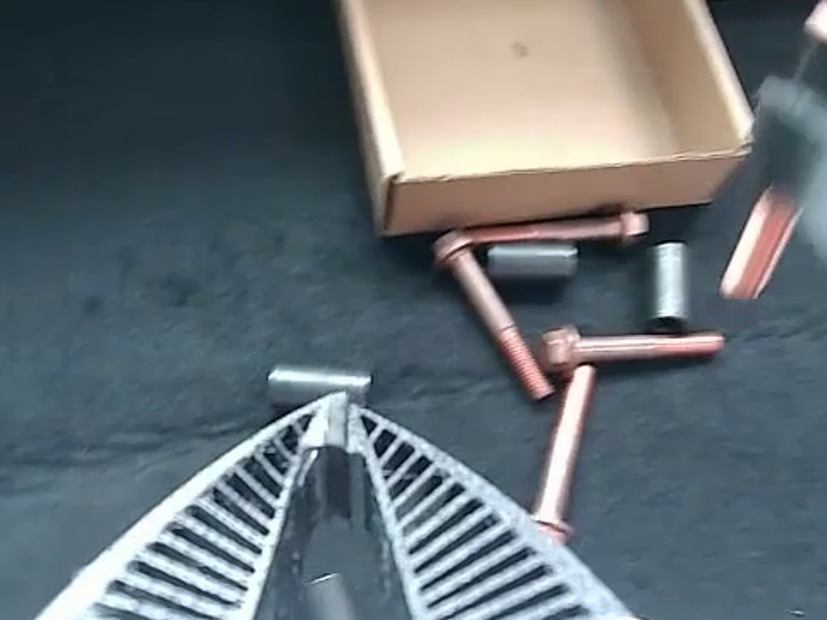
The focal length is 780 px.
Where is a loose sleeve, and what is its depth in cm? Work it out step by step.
Location: (318, 380)
Edge pixels: (266, 385), (366, 393)
Apparent size = √((366 − 266)² + (393 − 385)²) = 100 px
Actual size ≈ 3.4 cm
Distance = focal length × actual size ÷ apparent size = 780 × 3.4 ÷ 100 = 26.5 cm
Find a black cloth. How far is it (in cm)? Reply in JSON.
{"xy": [86, 224], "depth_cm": 27.2}
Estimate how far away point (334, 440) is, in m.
0.119
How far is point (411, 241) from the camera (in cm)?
29.4
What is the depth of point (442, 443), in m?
0.276
